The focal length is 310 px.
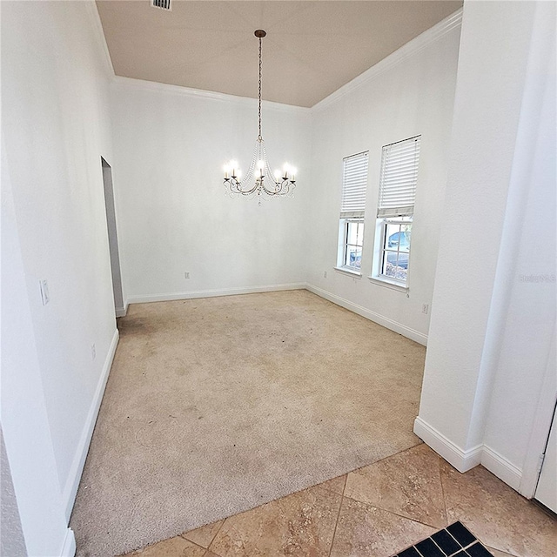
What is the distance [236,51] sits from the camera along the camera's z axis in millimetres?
3502

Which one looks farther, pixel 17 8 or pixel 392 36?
pixel 392 36

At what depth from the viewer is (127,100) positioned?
4340 millimetres

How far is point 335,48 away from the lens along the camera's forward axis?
339 cm

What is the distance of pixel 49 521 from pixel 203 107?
200 inches

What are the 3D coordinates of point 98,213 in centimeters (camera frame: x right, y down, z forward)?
(-167, -60, 283)

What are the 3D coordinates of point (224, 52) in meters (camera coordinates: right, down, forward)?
(-0.62, -2.61, 3.53)

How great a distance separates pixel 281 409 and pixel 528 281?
1721 millimetres

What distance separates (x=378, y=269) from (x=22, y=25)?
3.88 meters

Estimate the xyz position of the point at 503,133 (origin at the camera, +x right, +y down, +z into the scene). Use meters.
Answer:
(1.05, -0.68, 1.42)

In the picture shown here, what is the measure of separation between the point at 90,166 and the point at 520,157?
298cm

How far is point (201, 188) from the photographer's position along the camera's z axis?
4.94 m

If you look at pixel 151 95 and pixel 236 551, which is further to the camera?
pixel 151 95

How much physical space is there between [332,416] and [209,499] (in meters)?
1.00

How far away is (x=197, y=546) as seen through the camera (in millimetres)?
1319

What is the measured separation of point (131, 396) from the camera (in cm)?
241

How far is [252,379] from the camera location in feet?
8.84

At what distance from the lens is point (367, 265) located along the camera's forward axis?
166 inches

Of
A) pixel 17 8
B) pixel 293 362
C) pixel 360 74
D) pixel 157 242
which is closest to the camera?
pixel 17 8

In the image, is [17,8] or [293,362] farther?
[293,362]

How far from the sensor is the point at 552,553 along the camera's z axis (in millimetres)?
1313

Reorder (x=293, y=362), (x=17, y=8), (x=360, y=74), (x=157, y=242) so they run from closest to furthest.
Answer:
1. (x=17, y=8)
2. (x=293, y=362)
3. (x=360, y=74)
4. (x=157, y=242)

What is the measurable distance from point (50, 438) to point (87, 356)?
1.10m
